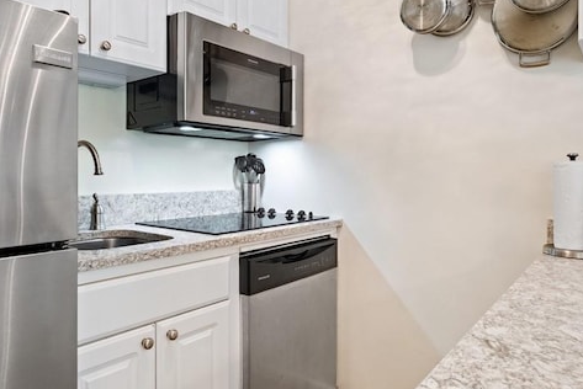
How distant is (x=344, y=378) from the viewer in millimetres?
2164

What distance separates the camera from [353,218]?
2127 mm

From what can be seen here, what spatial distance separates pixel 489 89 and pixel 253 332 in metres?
1.41

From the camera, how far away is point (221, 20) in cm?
188

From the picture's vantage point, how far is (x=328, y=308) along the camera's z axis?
2.08 metres

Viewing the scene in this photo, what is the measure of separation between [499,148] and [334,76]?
0.91m

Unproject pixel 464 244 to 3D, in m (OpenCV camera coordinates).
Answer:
(0.76, 0.22, 1.80)

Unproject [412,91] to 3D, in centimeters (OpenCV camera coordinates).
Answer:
(58, -49, 192)

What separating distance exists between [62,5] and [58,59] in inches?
17.4

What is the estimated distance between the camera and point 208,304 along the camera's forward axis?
1.53 meters

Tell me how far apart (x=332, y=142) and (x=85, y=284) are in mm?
1412

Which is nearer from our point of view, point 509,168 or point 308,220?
point 509,168

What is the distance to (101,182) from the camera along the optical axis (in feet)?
6.04

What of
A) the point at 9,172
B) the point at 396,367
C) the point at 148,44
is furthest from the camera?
the point at 396,367

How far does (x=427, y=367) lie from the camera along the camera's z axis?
6.28 ft

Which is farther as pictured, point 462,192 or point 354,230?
point 354,230

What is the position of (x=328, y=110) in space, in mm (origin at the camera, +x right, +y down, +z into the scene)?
(203, -463, 2207)

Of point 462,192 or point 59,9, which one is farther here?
point 462,192

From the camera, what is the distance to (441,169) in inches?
72.8

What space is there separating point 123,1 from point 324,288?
5.01 ft

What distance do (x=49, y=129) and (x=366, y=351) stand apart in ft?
5.70

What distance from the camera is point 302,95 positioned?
2.28 meters

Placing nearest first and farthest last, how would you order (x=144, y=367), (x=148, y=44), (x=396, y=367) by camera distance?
(x=144, y=367) < (x=148, y=44) < (x=396, y=367)
